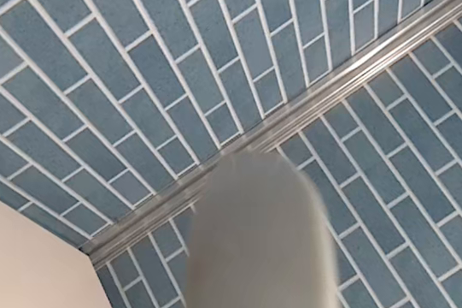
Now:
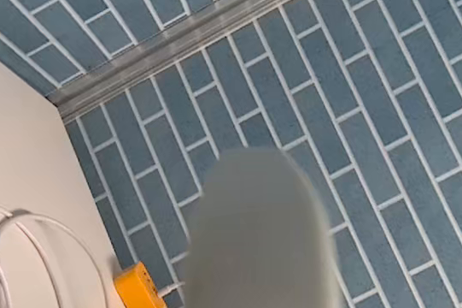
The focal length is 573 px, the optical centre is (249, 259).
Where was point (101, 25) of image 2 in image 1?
[122, 182]
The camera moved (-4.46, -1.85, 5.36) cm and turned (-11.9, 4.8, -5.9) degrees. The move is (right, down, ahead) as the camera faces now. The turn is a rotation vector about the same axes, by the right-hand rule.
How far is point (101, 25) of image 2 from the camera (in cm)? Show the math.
In image 1: (122, 182)
Lens distortion: small, but non-square pixels can throw off triangulation
Depth by eye ≈ 69.7 cm
